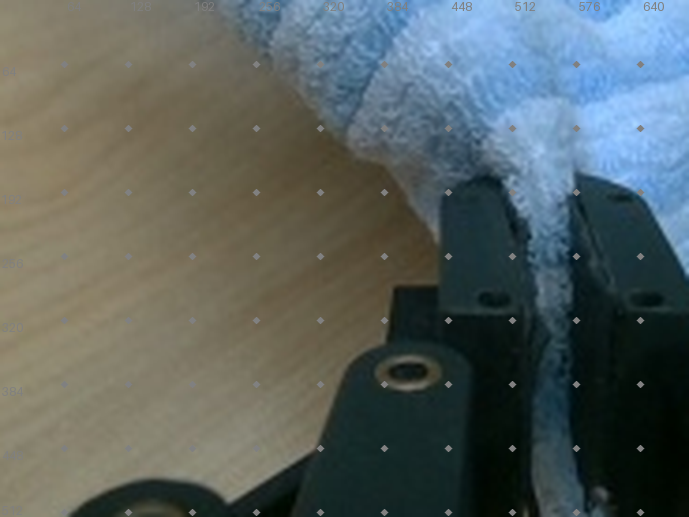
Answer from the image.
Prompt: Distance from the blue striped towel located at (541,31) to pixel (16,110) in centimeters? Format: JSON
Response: {"answer_cm": 13.7}

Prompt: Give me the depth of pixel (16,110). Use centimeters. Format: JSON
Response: {"answer_cm": 20.3}

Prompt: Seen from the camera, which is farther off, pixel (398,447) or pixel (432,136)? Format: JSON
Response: {"answer": "pixel (432,136)"}

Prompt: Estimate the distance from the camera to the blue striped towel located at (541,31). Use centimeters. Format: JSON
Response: {"answer_cm": 11.8}

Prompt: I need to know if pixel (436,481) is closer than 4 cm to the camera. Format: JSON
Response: {"answer": false}

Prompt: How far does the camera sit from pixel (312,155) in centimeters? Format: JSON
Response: {"answer_cm": 20.1}

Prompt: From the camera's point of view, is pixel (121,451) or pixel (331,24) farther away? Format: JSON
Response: {"answer": "pixel (121,451)"}

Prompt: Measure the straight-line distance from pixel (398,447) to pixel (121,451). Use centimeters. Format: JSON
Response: {"answer_cm": 11.0}

